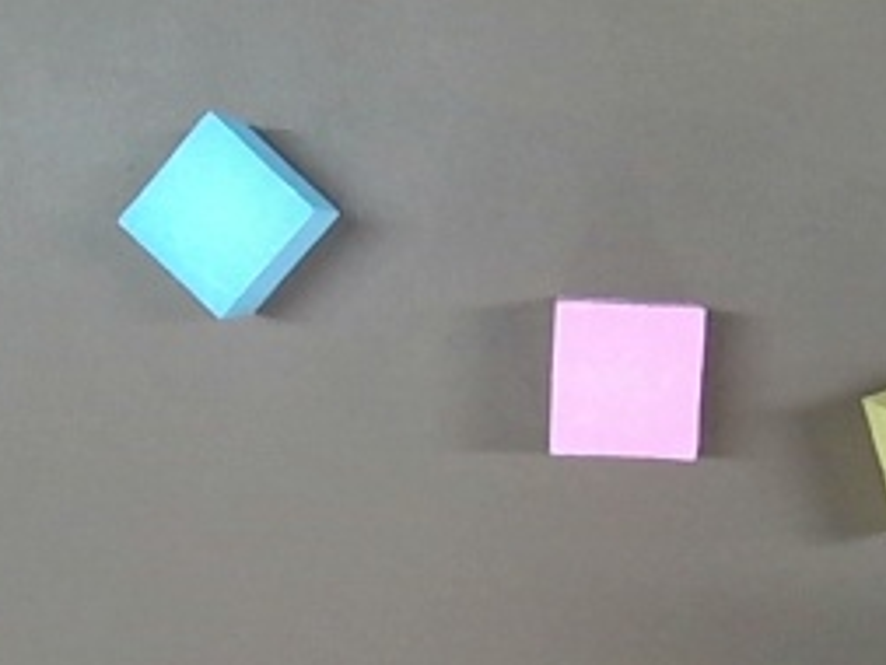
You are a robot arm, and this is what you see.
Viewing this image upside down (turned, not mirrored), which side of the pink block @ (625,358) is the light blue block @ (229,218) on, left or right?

Right

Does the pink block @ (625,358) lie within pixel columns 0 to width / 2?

No

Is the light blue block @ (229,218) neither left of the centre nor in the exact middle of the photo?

No

